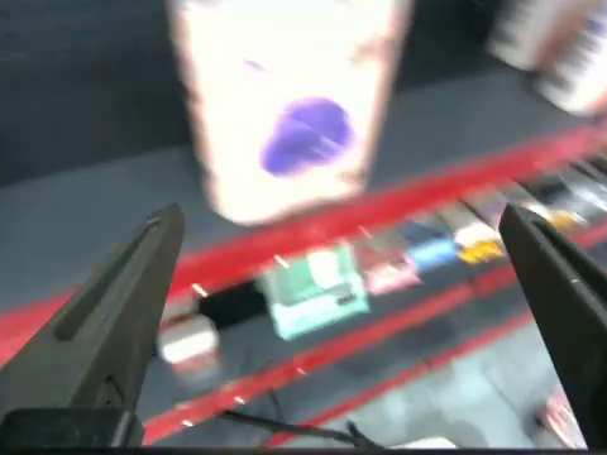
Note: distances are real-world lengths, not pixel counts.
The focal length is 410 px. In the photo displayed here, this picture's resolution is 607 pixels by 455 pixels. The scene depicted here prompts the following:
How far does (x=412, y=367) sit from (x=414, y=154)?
0.846 meters

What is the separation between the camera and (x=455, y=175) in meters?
0.447

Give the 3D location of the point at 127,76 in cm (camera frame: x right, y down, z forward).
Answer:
(-21.1, -18.1, 50.6)

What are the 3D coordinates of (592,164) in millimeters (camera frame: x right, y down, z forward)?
(754, -163, 1065)

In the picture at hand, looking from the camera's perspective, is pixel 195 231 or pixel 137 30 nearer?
pixel 195 231

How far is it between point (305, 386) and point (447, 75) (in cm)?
82.0

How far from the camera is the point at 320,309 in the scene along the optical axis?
29.39 inches

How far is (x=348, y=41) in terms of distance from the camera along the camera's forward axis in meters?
0.272

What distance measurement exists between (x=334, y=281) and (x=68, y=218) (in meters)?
0.476

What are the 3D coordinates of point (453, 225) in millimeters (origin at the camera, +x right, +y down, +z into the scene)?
(325, -4, 891)

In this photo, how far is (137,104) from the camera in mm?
479

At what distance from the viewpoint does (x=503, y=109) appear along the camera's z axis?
1.694 feet

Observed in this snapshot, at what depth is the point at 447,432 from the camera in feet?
3.924

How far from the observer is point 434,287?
841 millimetres

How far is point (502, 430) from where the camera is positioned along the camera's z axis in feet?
4.031

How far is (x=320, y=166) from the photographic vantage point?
0.353 m

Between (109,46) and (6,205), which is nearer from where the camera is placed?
(6,205)

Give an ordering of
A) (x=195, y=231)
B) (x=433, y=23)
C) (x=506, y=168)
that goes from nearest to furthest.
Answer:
(x=195, y=231), (x=506, y=168), (x=433, y=23)

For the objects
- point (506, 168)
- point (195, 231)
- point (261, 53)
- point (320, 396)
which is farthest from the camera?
point (320, 396)

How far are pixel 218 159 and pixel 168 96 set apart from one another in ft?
0.661

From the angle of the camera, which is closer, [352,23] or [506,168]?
[352,23]

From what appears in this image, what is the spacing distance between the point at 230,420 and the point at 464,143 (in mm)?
829

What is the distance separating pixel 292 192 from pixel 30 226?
9.14 inches
